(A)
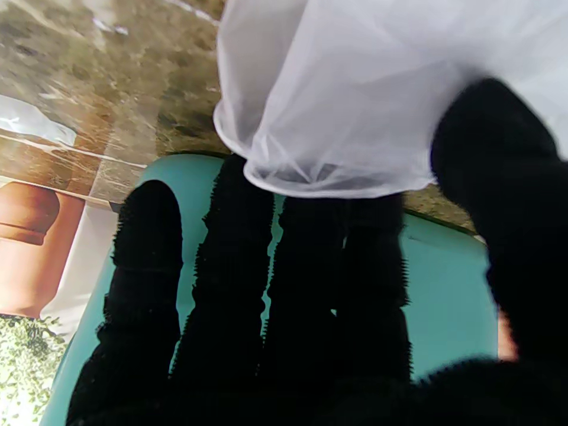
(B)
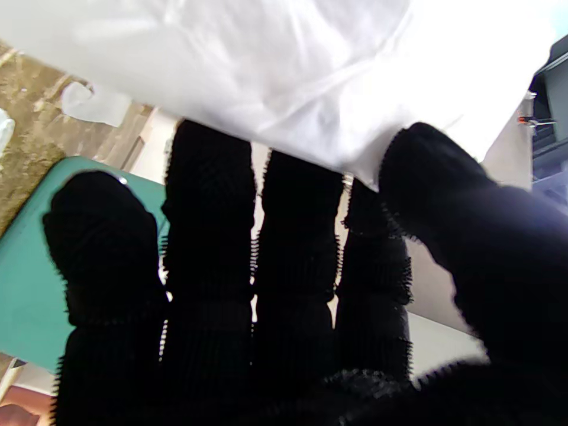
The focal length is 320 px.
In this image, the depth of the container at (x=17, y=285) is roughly 32.7 cm.
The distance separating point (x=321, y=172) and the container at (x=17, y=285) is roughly 37.6 cm.
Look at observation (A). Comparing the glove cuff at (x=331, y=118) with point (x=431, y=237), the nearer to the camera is the glove cuff at (x=331, y=118).
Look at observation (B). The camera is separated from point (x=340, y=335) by 10.2 cm.
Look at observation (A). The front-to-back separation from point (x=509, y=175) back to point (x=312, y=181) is 3.7 cm.
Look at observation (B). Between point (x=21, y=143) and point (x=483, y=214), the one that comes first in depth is point (x=483, y=214).
